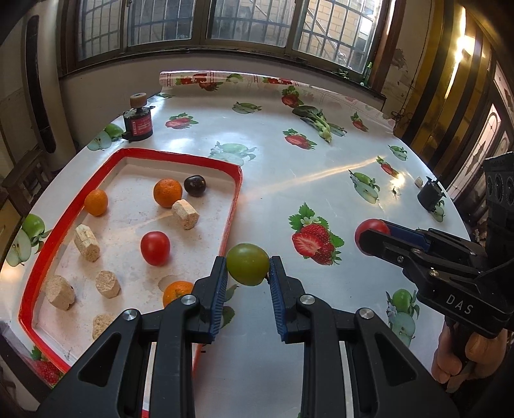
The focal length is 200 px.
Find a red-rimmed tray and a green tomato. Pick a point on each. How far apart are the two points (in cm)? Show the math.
Red-rimmed tray: pixel (217, 171), depth: about 27.5 cm
Green tomato: pixel (247, 260), depth: about 11.3 cm
Difference across the image: about 9.4 cm
Depth difference = 27.5 - 11.3 = 16.2 cm
Distance = sqrt(difference across the image^2 + depth difference^2) = sqrt(9.4^2 + 16.2^2) = 18.7 cm
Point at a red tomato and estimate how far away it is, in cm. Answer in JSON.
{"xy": [156, 246], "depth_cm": 17.2}
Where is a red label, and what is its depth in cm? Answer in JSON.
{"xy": [141, 126], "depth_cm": 32.0}
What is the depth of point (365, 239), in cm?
13.5
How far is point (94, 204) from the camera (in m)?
0.20
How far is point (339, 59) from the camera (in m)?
1.06
